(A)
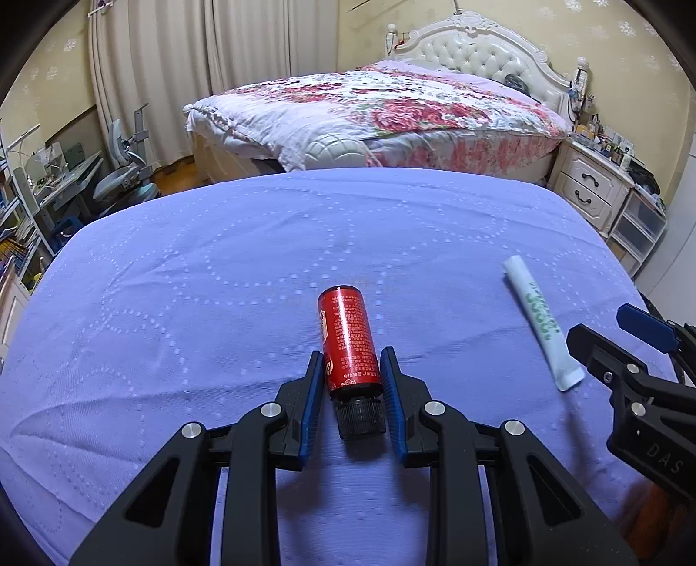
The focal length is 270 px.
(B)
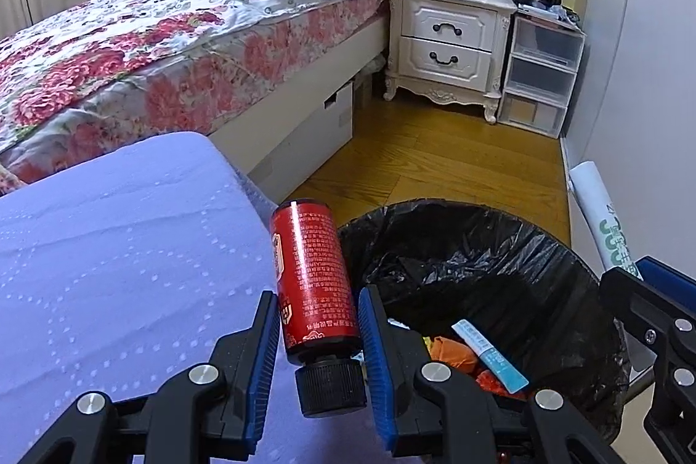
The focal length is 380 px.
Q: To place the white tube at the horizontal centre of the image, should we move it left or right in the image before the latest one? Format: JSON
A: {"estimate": "left"}
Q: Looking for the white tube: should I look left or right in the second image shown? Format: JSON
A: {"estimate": "right"}
